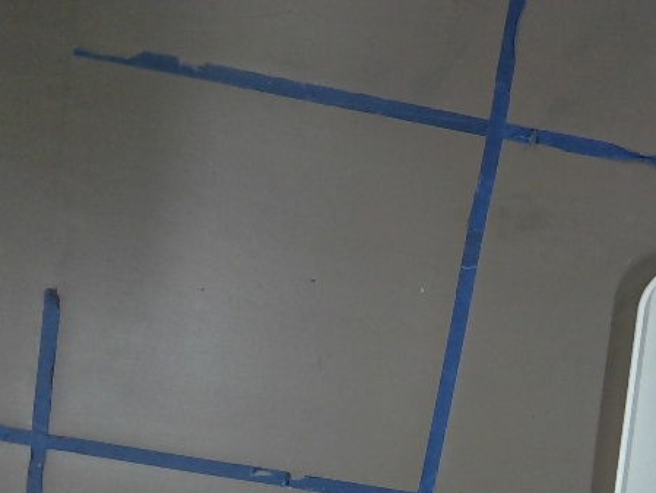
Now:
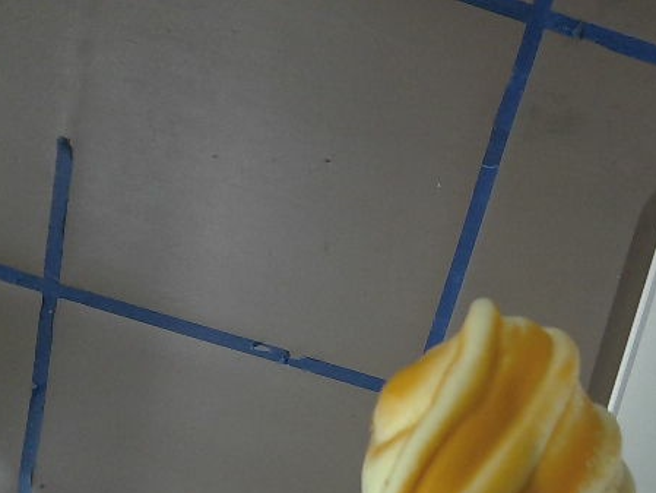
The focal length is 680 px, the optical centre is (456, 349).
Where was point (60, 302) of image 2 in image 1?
[50, 453]
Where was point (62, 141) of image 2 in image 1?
[49, 292]
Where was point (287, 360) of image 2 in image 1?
[288, 482]
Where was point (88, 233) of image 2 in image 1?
[77, 379]
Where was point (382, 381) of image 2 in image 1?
[387, 490]
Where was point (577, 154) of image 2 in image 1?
[549, 246]
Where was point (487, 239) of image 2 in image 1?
[474, 335]
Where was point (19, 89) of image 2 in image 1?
[5, 248]
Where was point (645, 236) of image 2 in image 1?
[623, 313]
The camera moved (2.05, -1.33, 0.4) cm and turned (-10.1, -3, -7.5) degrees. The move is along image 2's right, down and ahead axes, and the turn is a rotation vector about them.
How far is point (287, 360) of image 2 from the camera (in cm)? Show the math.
In image 1: (288, 482)
Lens distortion: small
With the camera's turn undone = (288, 482) rotated by (10.1, 3, 7.5) degrees = (320, 340)
Shift in x = 320 - 287 = 33 px
Pixels from centre = 320 - 456 = -136 px
Depth = (focal length · move right - pixels from centre · move ahead) / shift = (680 · 2.05 - (-136) · 0.4) / 33 = (1394 - (-54.4)) / 33 = 1448.4 / 33 = 43.9 cm
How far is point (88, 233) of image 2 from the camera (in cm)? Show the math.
In image 1: (77, 379)
Lens distortion: small
With the camera's turn undone = (77, 379) rotated by (10.1, 3, 7.5) degrees = (125, 213)
Shift in x = 125 - 88 = 37 px
Pixels from centre = 125 - 456 = -331 px
Depth = (focal length · move right - pixels from centre · move ahead) / shift = (680 · 2.05 - (-331) · 0.4) / 37 = (1394 - (-132.4)) / 37 = 1526.4 / 37 = 41.3 cm
